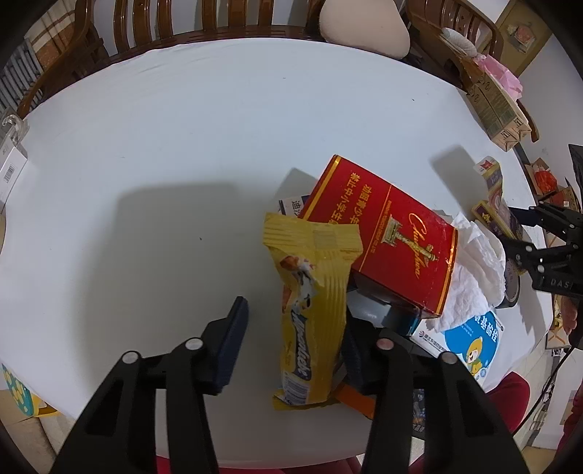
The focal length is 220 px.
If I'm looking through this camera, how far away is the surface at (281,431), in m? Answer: Measured from the camera, the surface at (281,431) is 0.106 metres away.
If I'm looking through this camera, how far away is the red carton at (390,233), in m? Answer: Measured from the camera, the red carton at (390,233) is 0.100 metres away.
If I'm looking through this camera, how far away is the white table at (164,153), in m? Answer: Measured from the camera, the white table at (164,153) is 0.146 metres away.
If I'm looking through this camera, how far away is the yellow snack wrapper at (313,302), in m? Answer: Measured from the camera, the yellow snack wrapper at (313,302) is 0.071 metres away.
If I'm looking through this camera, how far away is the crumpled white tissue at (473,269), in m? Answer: Measured from the camera, the crumpled white tissue at (473,269) is 0.105 metres away.
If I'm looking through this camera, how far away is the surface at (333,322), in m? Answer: Measured from the camera, the surface at (333,322) is 0.073 metres away.
